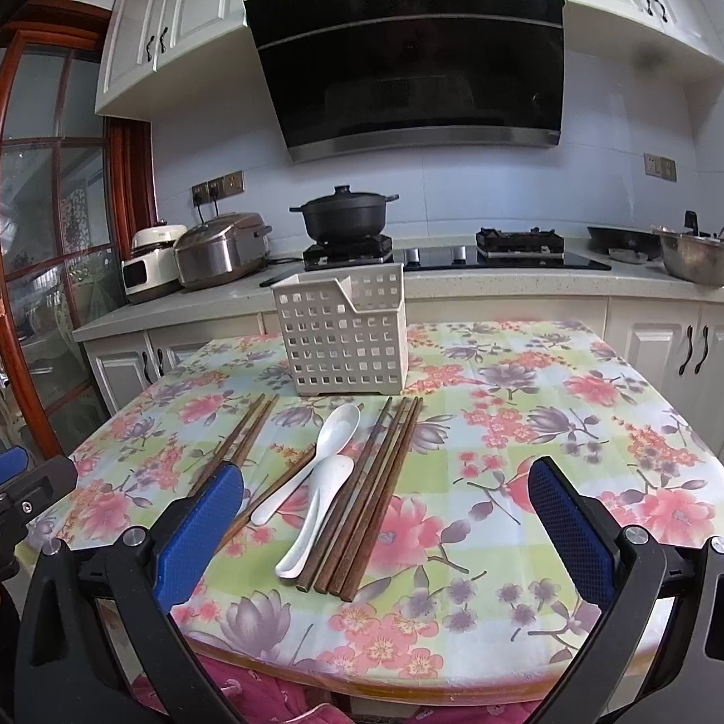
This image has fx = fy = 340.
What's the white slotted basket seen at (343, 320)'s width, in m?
0.148m
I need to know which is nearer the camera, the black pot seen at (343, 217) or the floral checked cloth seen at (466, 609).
the floral checked cloth
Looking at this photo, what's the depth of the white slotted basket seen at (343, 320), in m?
0.390m
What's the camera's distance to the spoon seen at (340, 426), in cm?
34.3cm
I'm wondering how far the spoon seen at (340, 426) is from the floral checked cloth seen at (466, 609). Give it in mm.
218mm
